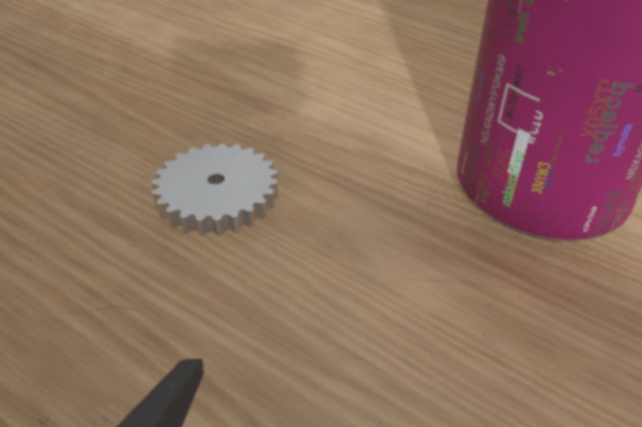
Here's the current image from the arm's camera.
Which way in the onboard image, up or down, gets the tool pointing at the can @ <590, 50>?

Up, in the camera frame.

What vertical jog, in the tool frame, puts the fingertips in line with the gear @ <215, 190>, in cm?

Target offset 0.6 centimeters up.

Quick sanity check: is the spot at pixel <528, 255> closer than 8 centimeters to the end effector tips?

no

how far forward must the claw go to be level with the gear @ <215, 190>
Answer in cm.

Something like 11.2 centimeters.

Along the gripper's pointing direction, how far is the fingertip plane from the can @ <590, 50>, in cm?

Still 7.5 centimeters.

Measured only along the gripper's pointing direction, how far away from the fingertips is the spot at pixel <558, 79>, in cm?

I'd say 8.2 centimeters.

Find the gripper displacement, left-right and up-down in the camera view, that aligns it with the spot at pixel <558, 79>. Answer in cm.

Jog 4.5 centimeters right and 5.0 centimeters up.

